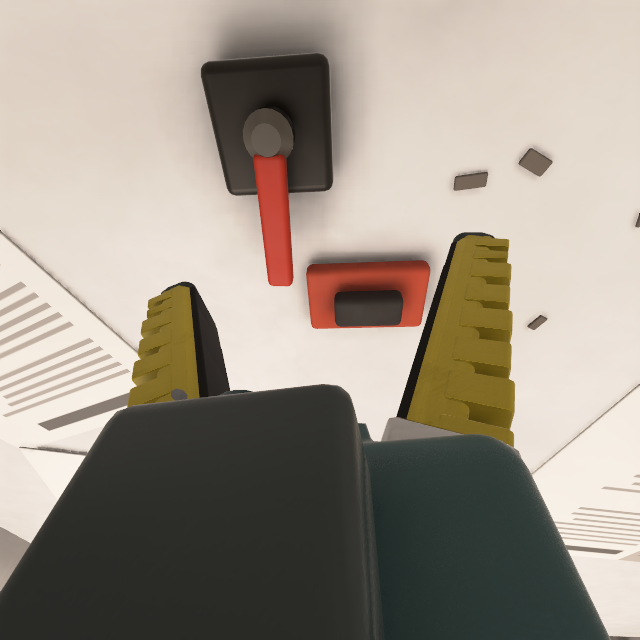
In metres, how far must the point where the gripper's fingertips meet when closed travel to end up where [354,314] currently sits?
0.12

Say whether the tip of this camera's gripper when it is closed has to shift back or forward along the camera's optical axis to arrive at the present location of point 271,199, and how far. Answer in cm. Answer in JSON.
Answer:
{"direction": "forward", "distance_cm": 4.9}

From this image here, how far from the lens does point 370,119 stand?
0.669ft

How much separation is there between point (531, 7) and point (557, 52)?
28mm

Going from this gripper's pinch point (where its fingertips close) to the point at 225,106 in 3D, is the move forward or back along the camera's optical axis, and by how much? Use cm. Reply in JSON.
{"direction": "forward", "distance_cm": 3.6}

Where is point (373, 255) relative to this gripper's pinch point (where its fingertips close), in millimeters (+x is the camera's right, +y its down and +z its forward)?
(43, -38, 122)

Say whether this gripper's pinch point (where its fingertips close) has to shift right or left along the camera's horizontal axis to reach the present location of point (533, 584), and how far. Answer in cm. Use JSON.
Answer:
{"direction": "right", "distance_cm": 2.3}

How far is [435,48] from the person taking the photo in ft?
0.59

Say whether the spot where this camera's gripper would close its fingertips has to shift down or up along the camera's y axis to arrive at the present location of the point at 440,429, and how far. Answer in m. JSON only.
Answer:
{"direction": "down", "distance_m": 0.036}

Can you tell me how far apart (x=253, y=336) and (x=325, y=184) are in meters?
0.17

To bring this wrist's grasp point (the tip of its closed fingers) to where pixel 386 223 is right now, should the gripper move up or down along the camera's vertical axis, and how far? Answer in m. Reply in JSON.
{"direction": "up", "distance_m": 0.059}

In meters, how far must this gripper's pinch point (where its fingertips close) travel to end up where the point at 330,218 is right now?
0.12

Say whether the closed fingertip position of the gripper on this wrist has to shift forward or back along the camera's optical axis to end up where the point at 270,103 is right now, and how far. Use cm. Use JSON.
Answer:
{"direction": "forward", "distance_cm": 3.4}

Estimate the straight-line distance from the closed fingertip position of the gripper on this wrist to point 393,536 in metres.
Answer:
0.11

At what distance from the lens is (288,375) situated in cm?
36.0

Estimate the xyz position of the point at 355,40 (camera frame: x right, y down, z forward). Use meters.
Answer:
(0.020, -0.157, 0.181)

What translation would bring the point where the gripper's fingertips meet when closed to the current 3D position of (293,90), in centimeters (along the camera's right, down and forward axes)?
(-1.5, -10.8, 3.0)

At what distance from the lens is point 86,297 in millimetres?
301

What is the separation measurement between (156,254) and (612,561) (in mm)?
1073

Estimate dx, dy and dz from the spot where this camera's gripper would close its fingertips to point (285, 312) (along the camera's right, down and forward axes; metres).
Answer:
(-0.033, 0.008, 0.162)
